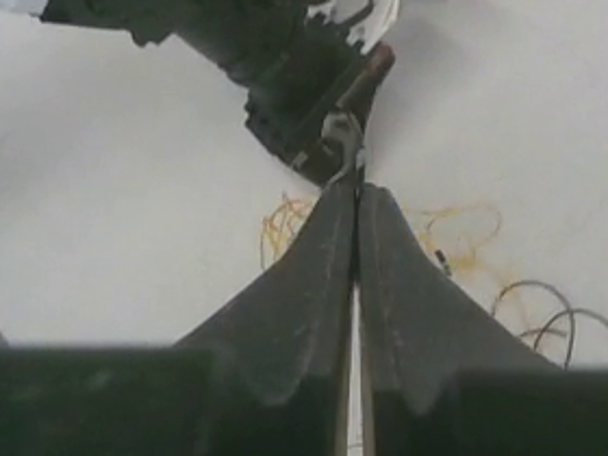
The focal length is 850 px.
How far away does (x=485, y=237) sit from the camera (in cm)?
58.9

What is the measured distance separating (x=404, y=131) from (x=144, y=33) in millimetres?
246

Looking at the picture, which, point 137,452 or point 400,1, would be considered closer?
point 137,452

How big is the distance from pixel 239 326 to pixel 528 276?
1.670ft

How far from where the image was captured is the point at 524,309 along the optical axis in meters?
0.565

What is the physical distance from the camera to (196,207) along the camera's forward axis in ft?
2.124

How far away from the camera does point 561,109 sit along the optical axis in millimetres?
613

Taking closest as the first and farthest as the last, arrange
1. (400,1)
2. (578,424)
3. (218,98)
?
(578,424) < (400,1) < (218,98)

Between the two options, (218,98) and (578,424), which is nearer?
(578,424)

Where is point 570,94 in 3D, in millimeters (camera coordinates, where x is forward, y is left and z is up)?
(615, -200, 101)

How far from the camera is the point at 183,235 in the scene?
2.106 feet

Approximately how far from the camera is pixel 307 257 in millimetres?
109

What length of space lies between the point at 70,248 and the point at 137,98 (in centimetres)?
13.3

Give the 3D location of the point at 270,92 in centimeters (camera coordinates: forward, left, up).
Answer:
(52.9, 2.1, 8.8)

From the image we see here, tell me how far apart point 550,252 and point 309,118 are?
0.190 m

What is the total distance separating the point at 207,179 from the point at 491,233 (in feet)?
0.719

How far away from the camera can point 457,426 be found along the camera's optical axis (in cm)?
3.8

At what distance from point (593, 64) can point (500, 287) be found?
19.2 cm

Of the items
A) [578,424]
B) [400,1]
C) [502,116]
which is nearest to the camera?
[578,424]

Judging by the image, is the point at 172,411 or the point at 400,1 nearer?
the point at 172,411

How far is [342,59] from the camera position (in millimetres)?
531

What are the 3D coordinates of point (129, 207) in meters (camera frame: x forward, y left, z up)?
(0.661, 0.133, 0.019)

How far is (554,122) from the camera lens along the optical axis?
0.610m
